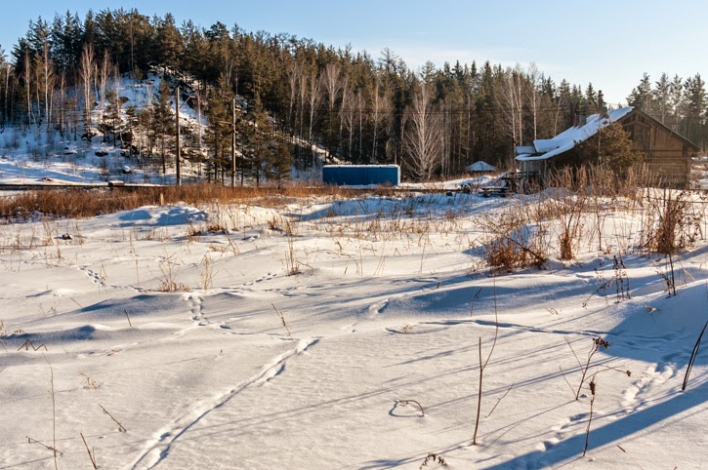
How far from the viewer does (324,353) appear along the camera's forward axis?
3063 millimetres

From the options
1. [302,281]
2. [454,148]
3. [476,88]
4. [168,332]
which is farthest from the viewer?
[476,88]

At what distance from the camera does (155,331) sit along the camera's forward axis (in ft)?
12.1

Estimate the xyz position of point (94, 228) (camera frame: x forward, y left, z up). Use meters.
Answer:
(11.54, 6.16, 0.15)

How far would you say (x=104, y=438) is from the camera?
206cm

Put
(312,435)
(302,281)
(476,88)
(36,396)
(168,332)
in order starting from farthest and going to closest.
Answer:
(476,88) → (302,281) → (168,332) → (36,396) → (312,435)

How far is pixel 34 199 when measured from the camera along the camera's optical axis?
606 inches

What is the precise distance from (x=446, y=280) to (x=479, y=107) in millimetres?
57744

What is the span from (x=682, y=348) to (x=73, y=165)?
152 ft

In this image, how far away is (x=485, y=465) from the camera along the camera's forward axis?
184 centimetres

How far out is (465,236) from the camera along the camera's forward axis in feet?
30.6

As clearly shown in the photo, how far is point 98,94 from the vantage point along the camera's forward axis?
188ft

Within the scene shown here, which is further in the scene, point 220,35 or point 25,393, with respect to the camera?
point 220,35

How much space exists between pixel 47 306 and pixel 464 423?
4232 mm

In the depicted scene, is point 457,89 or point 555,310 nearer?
point 555,310

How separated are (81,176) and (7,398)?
135 feet

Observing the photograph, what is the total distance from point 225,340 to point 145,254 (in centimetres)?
515

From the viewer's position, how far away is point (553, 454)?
191 centimetres

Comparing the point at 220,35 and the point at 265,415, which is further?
the point at 220,35

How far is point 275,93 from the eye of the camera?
55.0 meters

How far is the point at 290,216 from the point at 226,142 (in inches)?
1070

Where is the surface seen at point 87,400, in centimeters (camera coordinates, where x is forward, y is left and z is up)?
(244, 132, -81)

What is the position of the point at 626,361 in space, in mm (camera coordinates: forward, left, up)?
(2829, -1487, -688)
